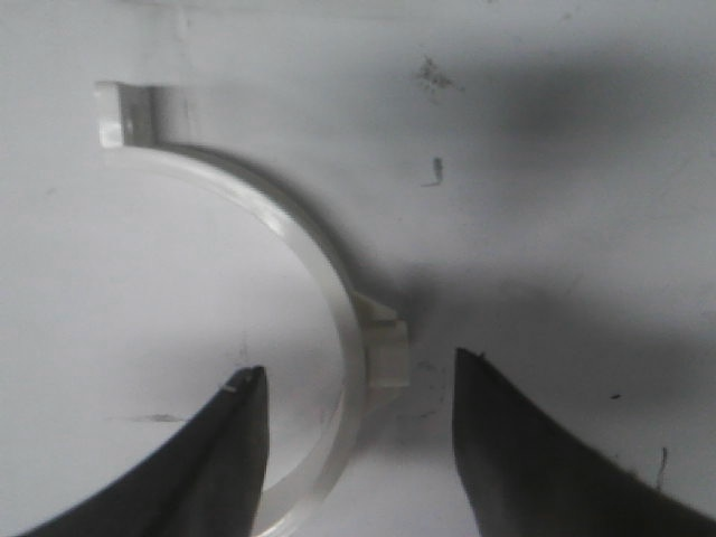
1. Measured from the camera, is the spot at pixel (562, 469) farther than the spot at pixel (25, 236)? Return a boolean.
false
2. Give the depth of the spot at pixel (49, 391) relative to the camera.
The camera sees the spot at pixel (49, 391) at a depth of 16.8 cm.
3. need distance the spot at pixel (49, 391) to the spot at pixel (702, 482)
The real-world distance between the spot at pixel (49, 391) and the spot at pixel (702, 482) is approximately 20.3 cm.
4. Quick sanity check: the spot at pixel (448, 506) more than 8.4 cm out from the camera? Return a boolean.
true
